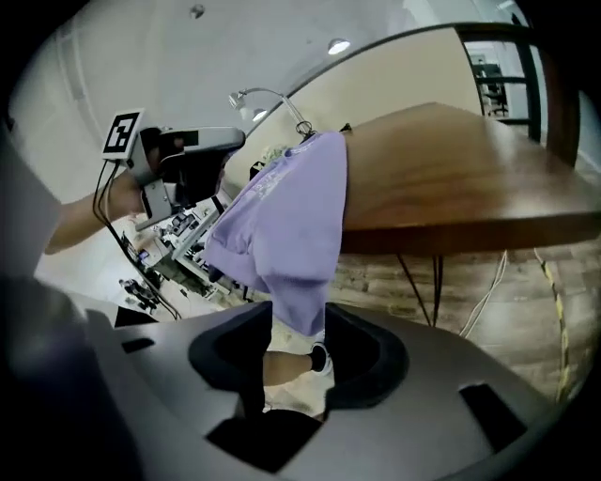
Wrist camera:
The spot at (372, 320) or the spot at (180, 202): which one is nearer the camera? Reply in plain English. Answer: The spot at (372, 320), by the look of it.
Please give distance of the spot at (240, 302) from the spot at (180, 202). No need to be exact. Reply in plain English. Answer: Just about 1.52 m.
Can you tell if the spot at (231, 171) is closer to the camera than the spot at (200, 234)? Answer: yes
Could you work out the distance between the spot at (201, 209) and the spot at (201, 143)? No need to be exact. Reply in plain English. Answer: It comes to 2.50 m.
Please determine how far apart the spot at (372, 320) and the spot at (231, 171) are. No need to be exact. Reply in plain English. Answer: roughly 1.28 m
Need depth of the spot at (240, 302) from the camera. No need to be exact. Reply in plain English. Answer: Looks like 1.38 m.
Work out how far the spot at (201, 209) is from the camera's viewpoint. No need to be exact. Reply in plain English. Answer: About 2.07 m from the camera.
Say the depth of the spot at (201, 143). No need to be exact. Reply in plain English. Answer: Its depth is about 0.12 m.
